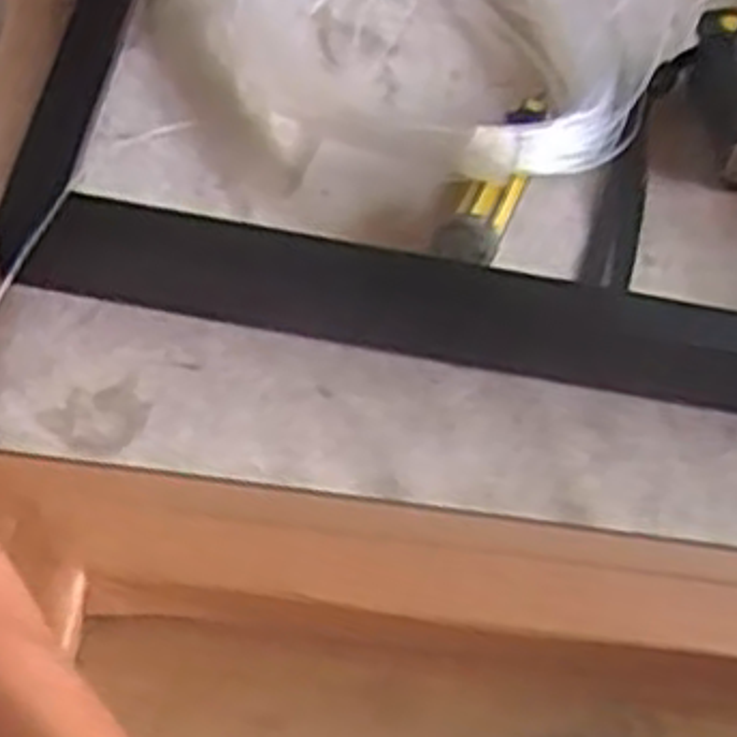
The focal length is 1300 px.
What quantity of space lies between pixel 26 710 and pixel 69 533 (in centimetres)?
9.6

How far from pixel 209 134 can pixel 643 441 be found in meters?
0.19

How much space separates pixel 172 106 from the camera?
491 mm

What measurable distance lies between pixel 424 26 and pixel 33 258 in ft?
0.65

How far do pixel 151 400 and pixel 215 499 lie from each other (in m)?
0.07

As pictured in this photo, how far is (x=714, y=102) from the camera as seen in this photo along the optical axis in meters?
0.49

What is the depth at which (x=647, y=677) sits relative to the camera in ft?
1.17

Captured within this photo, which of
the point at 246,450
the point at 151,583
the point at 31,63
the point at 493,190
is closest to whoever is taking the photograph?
the point at 151,583

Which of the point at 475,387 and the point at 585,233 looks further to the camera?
the point at 585,233

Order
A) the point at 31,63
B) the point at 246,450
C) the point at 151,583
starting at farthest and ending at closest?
1. the point at 31,63
2. the point at 246,450
3. the point at 151,583

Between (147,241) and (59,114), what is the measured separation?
0.09 metres

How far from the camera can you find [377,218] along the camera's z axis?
1.547 ft

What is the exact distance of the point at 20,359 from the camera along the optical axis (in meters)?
0.41

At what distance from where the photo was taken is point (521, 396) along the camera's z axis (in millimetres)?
431

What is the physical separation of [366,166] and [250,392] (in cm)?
10.3

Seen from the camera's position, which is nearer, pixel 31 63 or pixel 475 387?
pixel 475 387

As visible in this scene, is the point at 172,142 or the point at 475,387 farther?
the point at 172,142

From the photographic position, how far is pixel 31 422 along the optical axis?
0.40m

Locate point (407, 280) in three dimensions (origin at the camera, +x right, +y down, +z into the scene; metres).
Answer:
(0.012, -0.028, 0.427)

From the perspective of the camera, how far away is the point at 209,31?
1.673ft

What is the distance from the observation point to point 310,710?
351 millimetres

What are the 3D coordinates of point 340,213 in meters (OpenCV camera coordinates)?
(-0.010, -0.056, 0.477)

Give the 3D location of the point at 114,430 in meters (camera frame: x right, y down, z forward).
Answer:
(-0.080, 0.020, 0.405)
